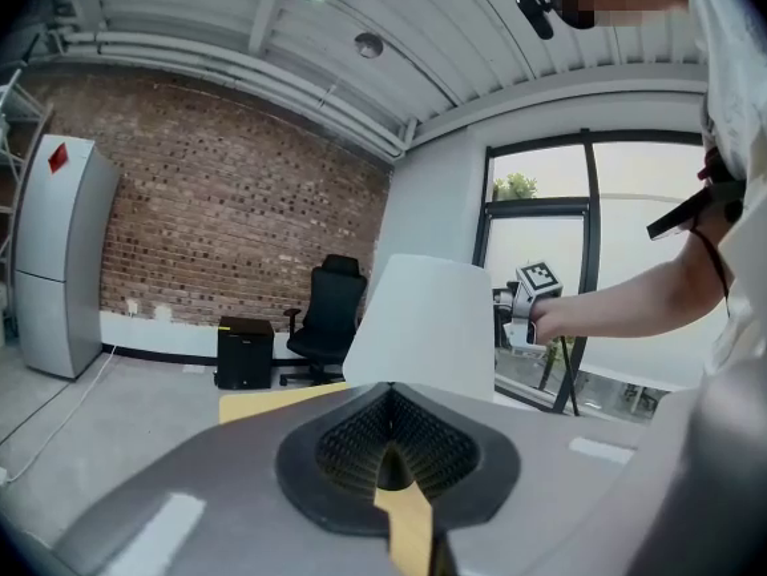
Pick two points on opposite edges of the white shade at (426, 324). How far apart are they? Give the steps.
True span: about 15.2 cm
Edge pixels: (365, 317), (492, 333)
Span in pixels = sqrt((492 - 365)^2 + (333 - 317)^2) = 128 px
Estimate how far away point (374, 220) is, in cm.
232.2
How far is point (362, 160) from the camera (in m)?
2.116
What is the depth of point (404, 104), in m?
1.707
